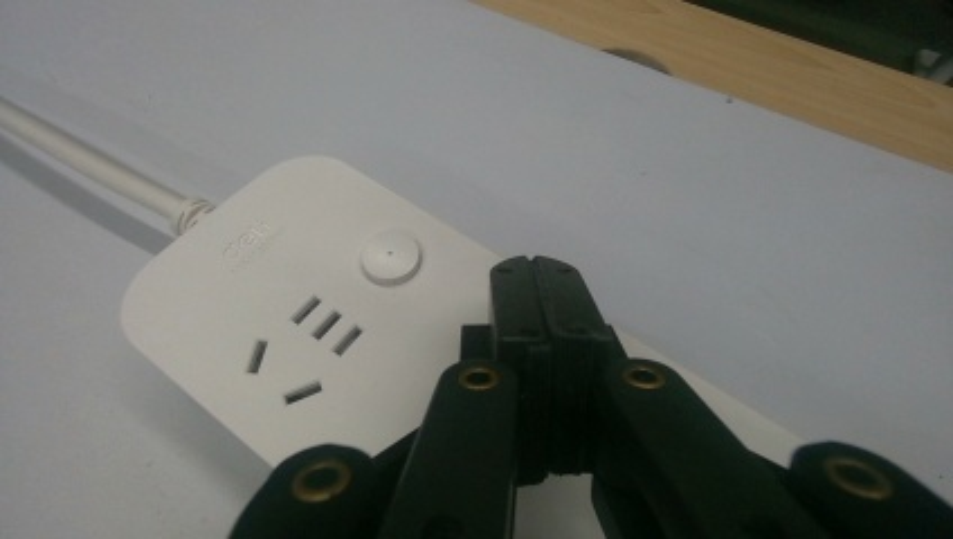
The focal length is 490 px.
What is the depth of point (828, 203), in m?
0.182
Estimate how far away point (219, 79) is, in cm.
19.6
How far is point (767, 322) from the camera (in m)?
0.155
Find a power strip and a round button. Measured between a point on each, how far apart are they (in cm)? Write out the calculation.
Power strip: pixel (300, 308), depth ≈ 11.2 cm
Round button: pixel (392, 254), depth ≈ 11.9 cm
Difference across the image ≈ 2.3 cm
Depth difference = 11.9 - 11.2 = 0.7 cm
Straight-line distance = sqrt(difference across the image^2 + depth difference^2) = sqrt(2.3^2 + 0.7^2) = 2.4 cm
